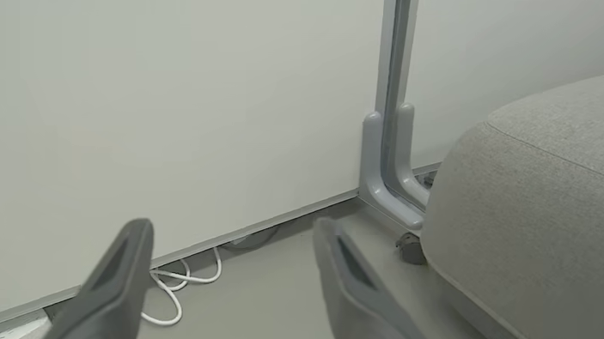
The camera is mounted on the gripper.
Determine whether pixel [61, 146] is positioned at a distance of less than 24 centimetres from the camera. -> no
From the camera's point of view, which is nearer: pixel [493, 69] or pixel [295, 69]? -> pixel [295, 69]
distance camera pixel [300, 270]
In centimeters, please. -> 81.2 centimetres
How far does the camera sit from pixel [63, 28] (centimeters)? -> 50.6 centimetres
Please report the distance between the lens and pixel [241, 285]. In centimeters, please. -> 77.7 centimetres
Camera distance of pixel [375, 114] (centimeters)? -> 84.8 centimetres
